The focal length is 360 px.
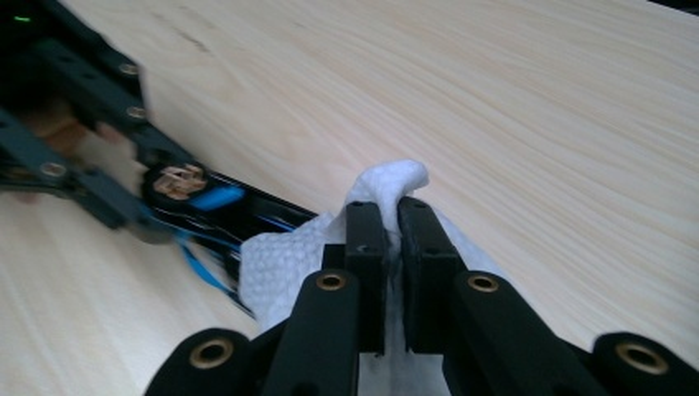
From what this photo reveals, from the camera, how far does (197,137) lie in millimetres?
239

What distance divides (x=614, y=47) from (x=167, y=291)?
0.38 meters

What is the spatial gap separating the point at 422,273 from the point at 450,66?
0.25 meters

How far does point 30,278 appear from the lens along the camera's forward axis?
0.595ft

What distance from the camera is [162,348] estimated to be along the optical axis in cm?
16.1

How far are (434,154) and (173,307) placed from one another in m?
0.17

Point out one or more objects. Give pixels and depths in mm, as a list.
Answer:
- toy car (215, 205): 129 mm
- white wipe (284, 254): 100 mm

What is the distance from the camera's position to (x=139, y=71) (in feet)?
0.53

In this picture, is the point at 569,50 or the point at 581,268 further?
the point at 569,50

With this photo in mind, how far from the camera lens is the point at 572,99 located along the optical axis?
25.7 centimetres

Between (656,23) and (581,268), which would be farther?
(656,23)

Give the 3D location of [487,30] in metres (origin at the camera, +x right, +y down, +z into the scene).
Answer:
(0.122, -0.148, 0.313)

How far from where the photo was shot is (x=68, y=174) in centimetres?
13.7

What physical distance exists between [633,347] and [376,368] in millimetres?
51

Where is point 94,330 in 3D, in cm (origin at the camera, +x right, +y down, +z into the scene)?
(-11.8, 6.1, 16.5)

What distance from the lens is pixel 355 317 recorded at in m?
0.06

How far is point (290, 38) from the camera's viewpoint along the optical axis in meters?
0.31

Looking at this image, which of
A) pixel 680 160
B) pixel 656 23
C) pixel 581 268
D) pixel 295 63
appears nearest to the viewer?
pixel 581 268
